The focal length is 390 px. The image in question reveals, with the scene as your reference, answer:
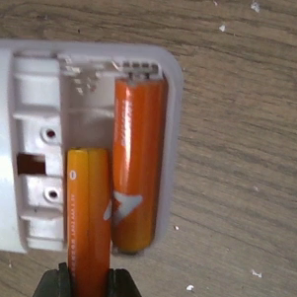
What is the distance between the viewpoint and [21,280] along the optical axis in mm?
361

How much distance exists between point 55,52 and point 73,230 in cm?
4.0

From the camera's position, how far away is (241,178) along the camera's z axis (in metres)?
0.282

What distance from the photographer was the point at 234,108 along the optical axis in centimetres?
27.6

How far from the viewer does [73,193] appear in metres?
0.085

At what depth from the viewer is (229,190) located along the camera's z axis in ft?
0.937

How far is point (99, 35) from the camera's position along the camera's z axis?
11.69 inches

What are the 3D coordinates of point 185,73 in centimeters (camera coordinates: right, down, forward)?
(2.6, -5.4, 28.2)

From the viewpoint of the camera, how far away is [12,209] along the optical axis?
90 mm

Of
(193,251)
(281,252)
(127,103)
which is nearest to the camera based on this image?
(127,103)

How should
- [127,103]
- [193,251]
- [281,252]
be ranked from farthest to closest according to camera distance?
[193,251] → [281,252] → [127,103]

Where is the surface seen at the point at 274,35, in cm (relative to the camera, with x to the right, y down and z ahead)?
(8.1, -7.3, 26.1)

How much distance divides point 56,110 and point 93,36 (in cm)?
23.0

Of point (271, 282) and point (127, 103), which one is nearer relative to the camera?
point (127, 103)

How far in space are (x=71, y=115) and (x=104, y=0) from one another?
230 millimetres

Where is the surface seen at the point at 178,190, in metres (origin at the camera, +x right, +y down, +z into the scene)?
(0.022, 0.032, 0.297)

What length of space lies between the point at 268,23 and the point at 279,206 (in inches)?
4.85

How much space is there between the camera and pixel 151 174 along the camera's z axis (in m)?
0.088

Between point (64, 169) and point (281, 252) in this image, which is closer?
point (64, 169)

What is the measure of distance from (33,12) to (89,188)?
27.0 centimetres

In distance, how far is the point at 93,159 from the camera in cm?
8.4

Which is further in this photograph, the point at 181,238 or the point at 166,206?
the point at 181,238

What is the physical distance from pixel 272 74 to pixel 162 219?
0.641 ft
